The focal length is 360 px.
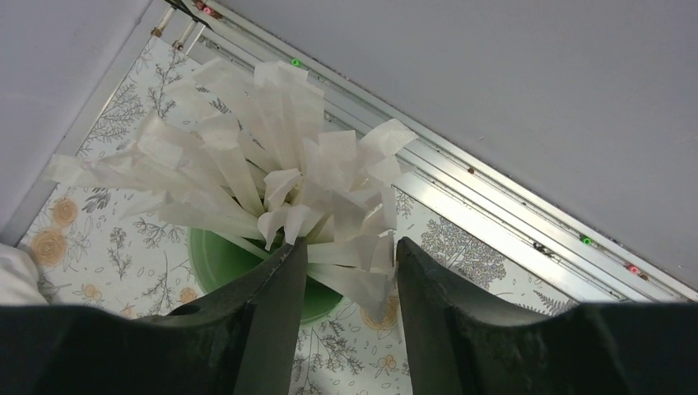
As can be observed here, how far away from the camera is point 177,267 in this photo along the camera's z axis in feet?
1.203

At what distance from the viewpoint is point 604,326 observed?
0.032 m

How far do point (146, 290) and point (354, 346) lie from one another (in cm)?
22.3

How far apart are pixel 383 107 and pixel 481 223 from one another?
0.163 metres

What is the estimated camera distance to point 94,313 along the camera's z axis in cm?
3.3

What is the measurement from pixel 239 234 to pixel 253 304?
9.7 centimetres

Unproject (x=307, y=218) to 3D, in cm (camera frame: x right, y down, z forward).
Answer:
(-1.8, 0.7, 14.3)

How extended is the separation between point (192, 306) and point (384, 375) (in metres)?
0.314

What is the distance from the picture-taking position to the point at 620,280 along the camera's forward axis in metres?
0.368

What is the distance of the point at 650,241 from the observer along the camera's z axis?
1.138ft

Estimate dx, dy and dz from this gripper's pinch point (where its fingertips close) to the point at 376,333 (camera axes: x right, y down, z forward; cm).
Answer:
(2.5, 11.3, 20.4)

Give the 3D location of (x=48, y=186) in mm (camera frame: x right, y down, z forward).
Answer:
(-327, -16, 378)

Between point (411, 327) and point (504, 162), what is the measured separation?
0.313 m

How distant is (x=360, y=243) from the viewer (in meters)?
0.140

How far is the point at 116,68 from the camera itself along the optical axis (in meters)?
0.383

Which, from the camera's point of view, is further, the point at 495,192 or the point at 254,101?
the point at 495,192

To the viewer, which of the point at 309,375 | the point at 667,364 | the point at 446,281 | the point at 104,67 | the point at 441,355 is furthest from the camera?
the point at 104,67

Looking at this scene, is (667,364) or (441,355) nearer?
(667,364)

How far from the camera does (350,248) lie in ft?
0.472

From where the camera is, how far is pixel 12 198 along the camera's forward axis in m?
0.372

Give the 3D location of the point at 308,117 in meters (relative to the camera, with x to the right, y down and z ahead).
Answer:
(-0.017, -0.033, 0.140)

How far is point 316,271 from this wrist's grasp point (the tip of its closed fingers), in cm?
2.3

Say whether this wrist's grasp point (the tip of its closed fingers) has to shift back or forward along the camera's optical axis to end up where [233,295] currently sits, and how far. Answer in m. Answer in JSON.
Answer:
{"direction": "back", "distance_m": 0.059}

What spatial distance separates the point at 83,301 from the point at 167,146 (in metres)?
0.343

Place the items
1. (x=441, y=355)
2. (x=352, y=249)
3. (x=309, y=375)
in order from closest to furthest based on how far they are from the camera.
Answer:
(x=441, y=355), (x=352, y=249), (x=309, y=375)

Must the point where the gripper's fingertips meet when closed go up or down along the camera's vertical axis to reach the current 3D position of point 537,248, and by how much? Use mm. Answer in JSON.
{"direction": "down", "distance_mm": 31}
